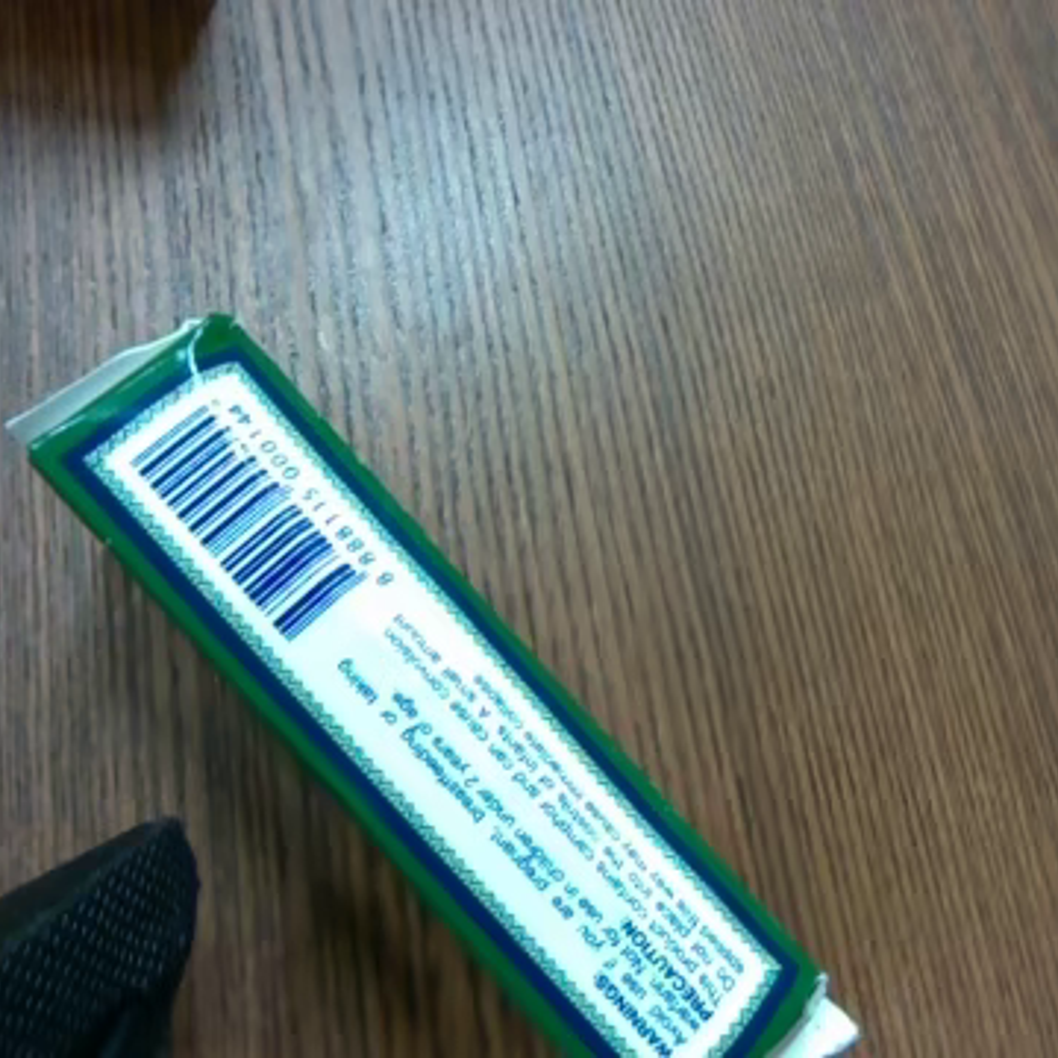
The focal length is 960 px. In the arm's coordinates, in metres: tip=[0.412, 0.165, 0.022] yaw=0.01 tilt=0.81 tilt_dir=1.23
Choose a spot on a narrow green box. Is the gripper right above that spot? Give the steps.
Narrow green box: pixel (592, 900)
Spot straight below the gripper: (649, 876)
Offset right in the image ≈ -0.005 m
Offset up in the image ≈ -0.003 m
Image right, in the arm's axes = (cos(yaw), sin(yaw)) = (cos(0.01), sin(0.01)) = (1.000, 0.010)
Image up, in the arm's axes = (-sin(yaw), cos(yaw)) = (-0.010, 1.000)
Move = offset right · image right + offset up · image up = -0.005 · (1.000, 0.010) + (-0.003) · (-0.010, 1.000) = (-0.005, -0.003) m
Goal = tip + move = (0.412, 0.165) + (-0.005, -0.003) = (0.407, 0.162) m
Length of the move = √((-0.005)² + (-0.003)²) = 0.006 m
Lined up (within 0.02 m)? 0.006 < 0.02, so yes
